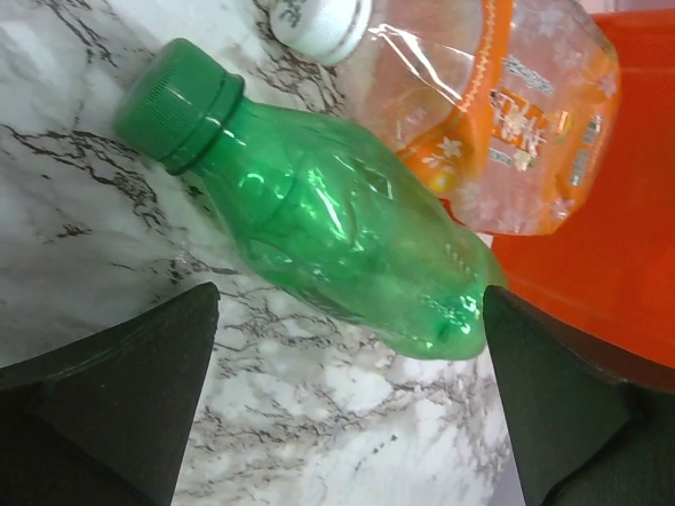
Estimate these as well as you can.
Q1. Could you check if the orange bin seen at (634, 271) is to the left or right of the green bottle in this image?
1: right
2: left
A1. 1

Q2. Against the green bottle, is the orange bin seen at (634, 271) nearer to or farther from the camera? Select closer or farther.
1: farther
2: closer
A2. 1

